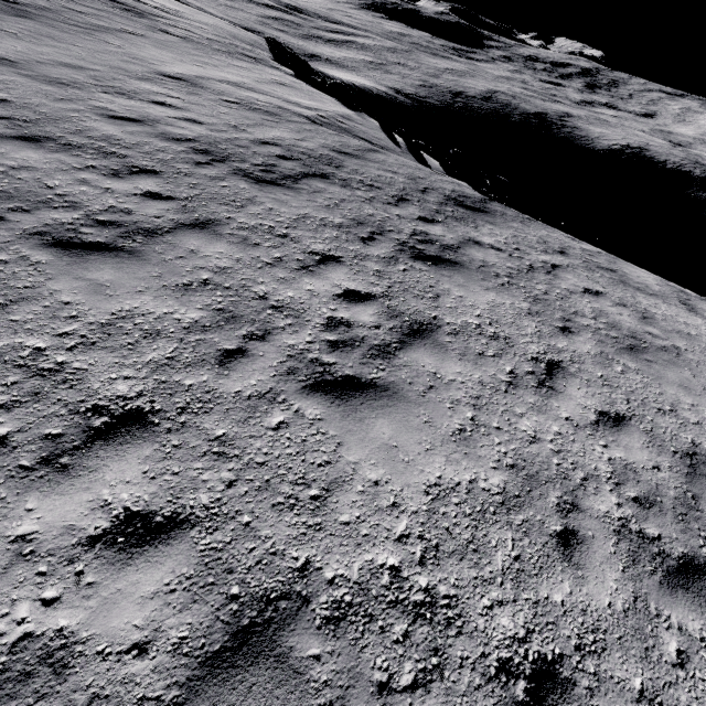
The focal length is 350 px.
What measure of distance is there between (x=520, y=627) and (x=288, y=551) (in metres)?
2.02

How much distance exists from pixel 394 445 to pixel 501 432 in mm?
1468

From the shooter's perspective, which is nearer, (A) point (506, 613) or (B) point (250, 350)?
(A) point (506, 613)

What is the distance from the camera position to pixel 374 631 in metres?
2.68

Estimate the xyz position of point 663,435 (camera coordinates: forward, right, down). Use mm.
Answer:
(5086, 4474, 1184)

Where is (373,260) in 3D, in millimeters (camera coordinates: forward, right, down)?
(6602, 382, -1723)

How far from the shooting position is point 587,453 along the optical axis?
14.7 feet

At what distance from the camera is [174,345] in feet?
13.5

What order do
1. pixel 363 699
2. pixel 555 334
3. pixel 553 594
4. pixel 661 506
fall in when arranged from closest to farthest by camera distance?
pixel 363 699 → pixel 553 594 → pixel 661 506 → pixel 555 334

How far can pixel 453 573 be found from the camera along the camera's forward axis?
10.2 feet

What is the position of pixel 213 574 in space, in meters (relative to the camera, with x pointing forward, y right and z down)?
(2.69, -1.06, 1.68)

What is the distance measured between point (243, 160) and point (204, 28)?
21.3 metres

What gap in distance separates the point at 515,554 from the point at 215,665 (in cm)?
266

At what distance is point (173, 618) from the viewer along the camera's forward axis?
96.8 inches

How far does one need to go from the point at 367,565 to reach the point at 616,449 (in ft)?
12.4

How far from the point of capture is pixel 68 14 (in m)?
14.4

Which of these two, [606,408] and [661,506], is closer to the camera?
[661,506]

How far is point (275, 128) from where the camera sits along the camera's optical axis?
35.6 feet

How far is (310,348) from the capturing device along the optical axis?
462 centimetres

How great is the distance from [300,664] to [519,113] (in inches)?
4041

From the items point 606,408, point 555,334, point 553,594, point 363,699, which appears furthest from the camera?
point 555,334

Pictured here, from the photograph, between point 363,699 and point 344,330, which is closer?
point 363,699

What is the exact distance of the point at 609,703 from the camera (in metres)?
2.71
